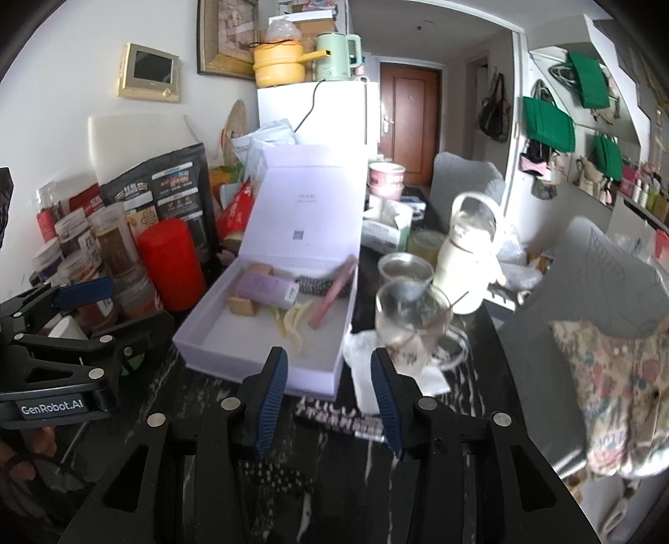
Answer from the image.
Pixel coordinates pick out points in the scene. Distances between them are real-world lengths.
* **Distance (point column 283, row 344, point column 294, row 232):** 8.1 inches.
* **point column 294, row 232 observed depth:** 18.0 inches.
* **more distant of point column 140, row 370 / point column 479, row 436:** Point column 140, row 370.
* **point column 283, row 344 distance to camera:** 14.2 inches.
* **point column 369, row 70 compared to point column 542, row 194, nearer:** Point column 542, row 194.
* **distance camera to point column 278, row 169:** 20.4 inches.
